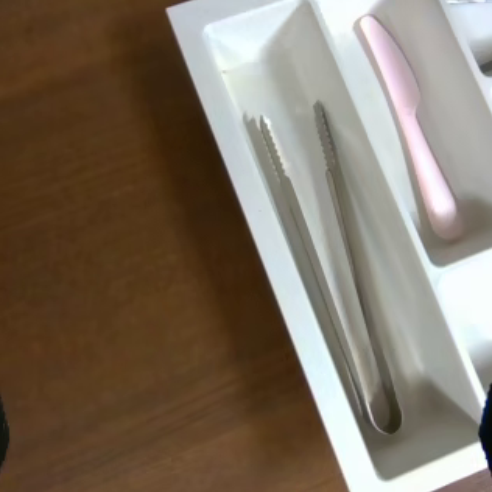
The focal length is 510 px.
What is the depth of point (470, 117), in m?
0.339
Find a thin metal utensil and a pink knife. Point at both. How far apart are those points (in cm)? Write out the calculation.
Thin metal utensil: at (368, 372), depth ≈ 34.1 cm
Pink knife: at (386, 52), depth ≈ 37.2 cm
Offset across the image ≈ 22.9 cm
Depth offset = 37.2 − 34.1 = 3.1 cm
Distance = √(offset across the image² + depth offset²) = √(22.9² + 3.1²) = 23.1 cm
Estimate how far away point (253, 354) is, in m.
0.346
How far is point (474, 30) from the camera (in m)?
0.385
